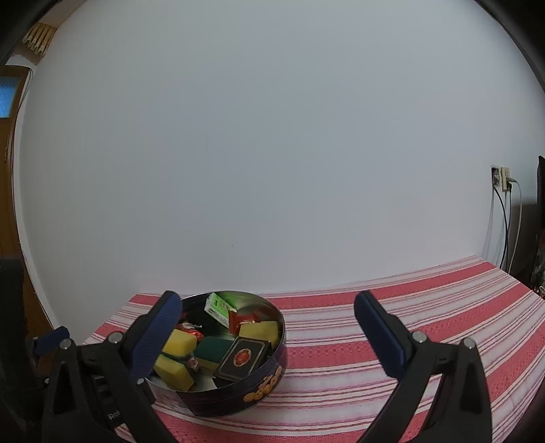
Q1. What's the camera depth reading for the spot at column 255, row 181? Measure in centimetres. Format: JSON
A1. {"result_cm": 38.8}

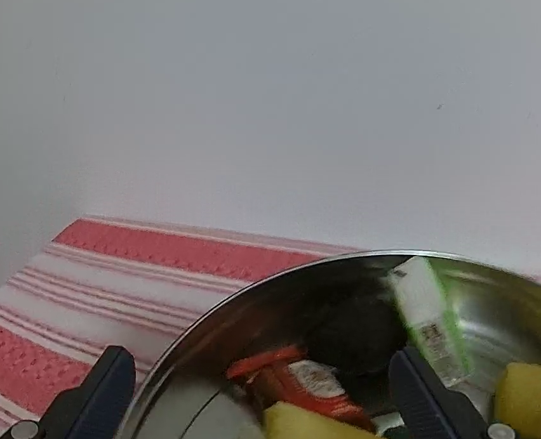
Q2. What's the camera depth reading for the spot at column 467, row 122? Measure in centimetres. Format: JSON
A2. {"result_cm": 29.6}

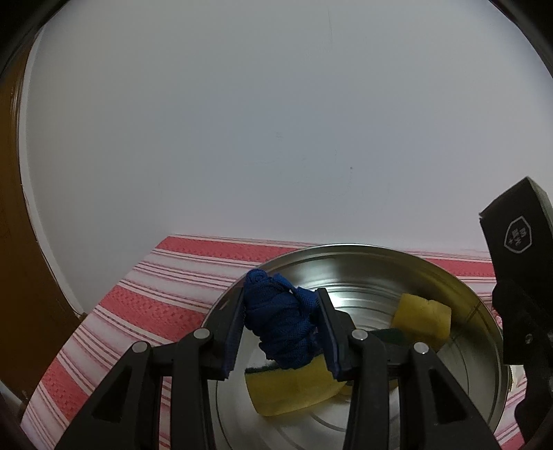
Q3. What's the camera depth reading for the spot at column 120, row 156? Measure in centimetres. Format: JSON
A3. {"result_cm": 39.3}

